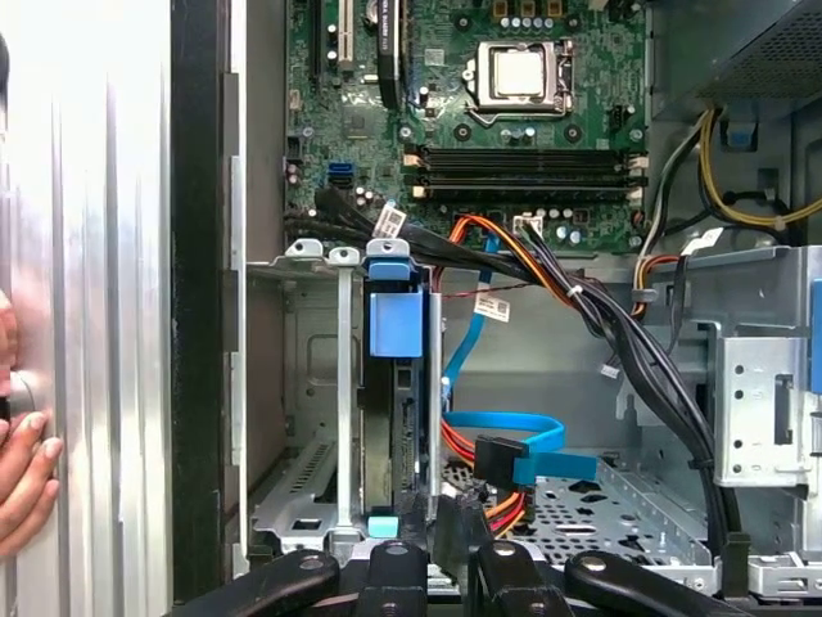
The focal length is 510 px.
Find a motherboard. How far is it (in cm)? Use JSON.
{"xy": [497, 109], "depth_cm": 34.2}
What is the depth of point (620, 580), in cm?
10.5
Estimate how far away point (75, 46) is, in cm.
36.4
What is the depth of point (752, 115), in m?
0.34
